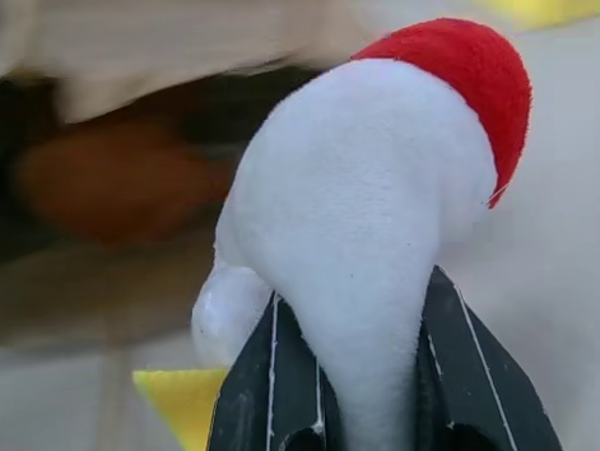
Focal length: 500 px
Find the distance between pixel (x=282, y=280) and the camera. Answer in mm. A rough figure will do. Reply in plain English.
Pixel (x=282, y=280) is at a depth of 70 millimetres.
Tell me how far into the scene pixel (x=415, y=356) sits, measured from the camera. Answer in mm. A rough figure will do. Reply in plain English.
The range from the camera to pixel (x=415, y=356) is 66 millimetres.
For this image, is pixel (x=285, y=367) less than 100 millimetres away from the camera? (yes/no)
yes
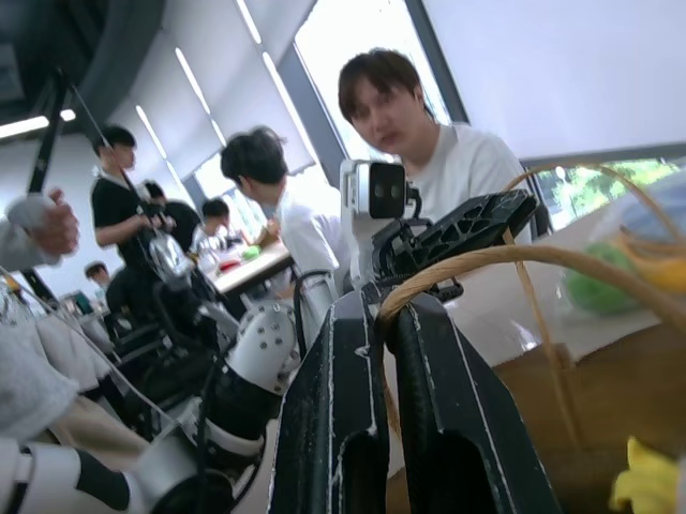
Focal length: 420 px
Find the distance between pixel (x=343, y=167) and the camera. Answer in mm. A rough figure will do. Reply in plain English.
Pixel (x=343, y=167) is at a depth of 320 millimetres.
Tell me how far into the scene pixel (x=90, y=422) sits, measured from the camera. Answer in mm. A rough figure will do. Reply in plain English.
The range from the camera to pixel (x=90, y=422) is 891 millimetres.
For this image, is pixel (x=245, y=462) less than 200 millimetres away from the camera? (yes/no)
no
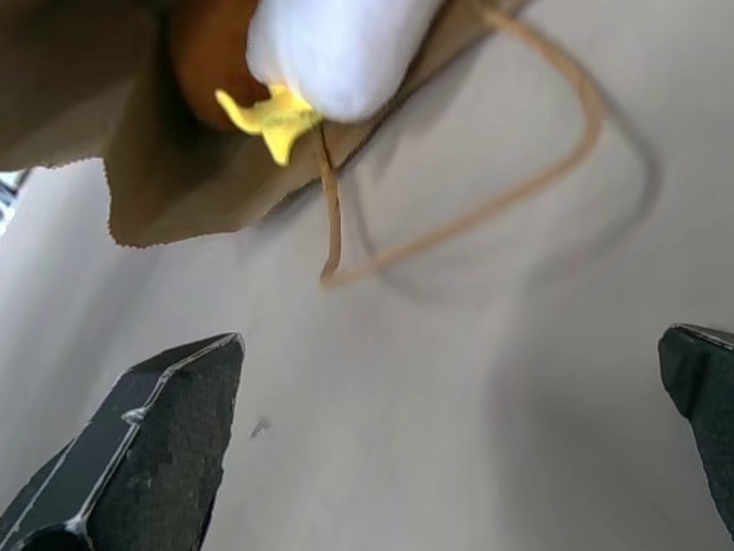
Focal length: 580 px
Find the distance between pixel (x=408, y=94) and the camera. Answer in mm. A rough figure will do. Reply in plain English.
Pixel (x=408, y=94) is at a depth of 191 millimetres.
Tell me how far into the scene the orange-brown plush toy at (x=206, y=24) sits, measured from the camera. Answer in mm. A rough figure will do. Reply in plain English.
The range from the camera to the orange-brown plush toy at (x=206, y=24) is 202 millimetres.
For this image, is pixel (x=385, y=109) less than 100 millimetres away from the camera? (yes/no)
no
